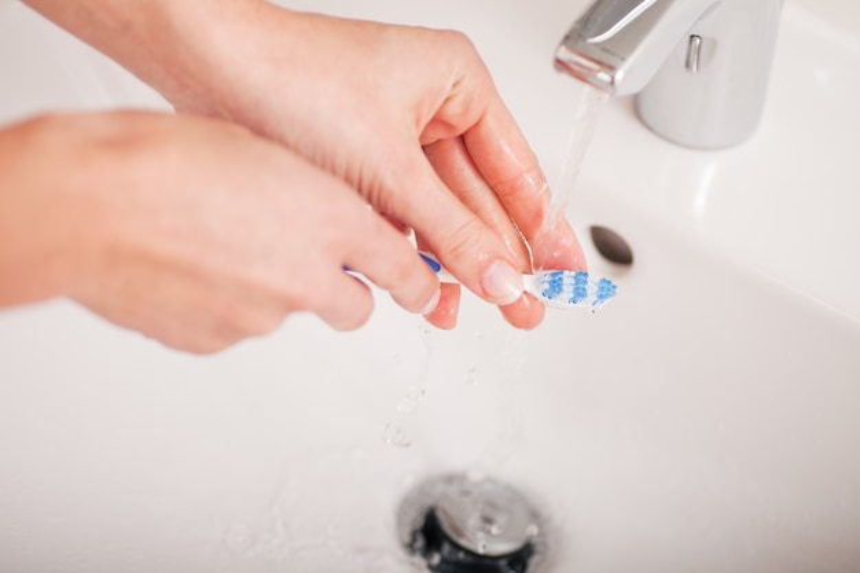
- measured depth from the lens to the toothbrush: 23 in
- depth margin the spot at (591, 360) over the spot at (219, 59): 4 in
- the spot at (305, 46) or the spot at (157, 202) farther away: the spot at (305, 46)
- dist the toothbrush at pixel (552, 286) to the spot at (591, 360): 3 in
